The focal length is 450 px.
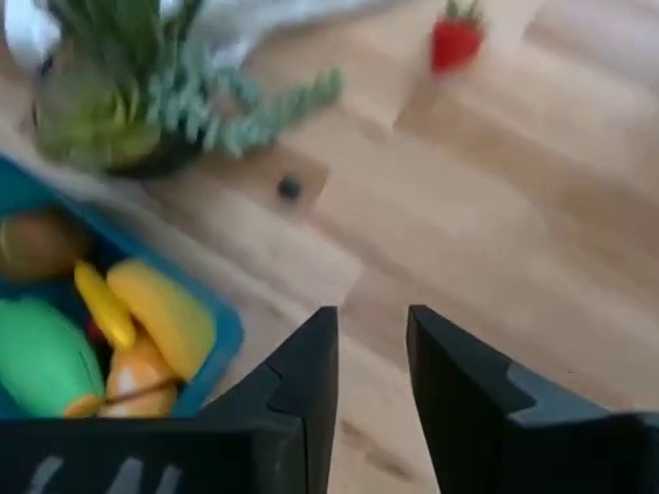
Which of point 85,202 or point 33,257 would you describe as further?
point 85,202

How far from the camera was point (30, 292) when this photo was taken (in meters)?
0.303

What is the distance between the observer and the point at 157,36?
9.37 inches

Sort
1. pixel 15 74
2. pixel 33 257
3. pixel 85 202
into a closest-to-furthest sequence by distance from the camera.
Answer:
pixel 33 257, pixel 85 202, pixel 15 74

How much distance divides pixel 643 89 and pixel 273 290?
266mm

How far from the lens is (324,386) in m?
0.076

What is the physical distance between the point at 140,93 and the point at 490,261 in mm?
224

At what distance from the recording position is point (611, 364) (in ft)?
0.831

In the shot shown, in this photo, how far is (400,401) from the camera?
0.877 feet

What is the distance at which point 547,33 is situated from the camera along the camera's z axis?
28.8 cm

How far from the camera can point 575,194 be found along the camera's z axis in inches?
10.67

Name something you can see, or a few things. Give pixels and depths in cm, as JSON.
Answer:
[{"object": "strawberry", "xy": [455, 37], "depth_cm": 27.0}, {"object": "banana", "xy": [162, 316], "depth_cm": 25.8}]

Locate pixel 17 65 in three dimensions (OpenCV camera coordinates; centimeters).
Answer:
(-24.4, -14.2, 34.8)

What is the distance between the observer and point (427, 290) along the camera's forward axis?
27.6 centimetres

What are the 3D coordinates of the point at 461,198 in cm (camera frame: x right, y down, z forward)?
(8.4, -3.1, 28.1)

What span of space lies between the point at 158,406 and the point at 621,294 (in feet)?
0.909

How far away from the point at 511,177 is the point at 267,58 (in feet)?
0.609

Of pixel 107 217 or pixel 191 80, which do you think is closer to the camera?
pixel 191 80
